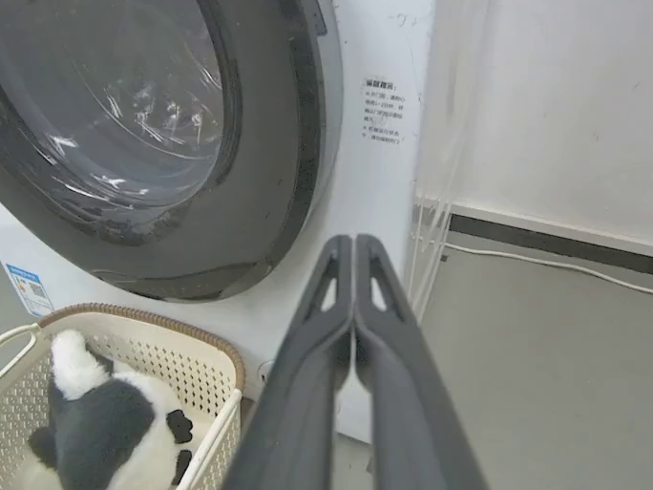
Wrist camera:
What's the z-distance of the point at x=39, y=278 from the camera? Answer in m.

0.709

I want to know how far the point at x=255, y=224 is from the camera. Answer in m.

0.405

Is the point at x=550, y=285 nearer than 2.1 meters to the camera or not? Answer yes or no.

yes

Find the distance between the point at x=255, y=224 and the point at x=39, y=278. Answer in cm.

47.9

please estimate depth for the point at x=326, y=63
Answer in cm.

32.7

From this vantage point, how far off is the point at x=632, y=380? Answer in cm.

70.8

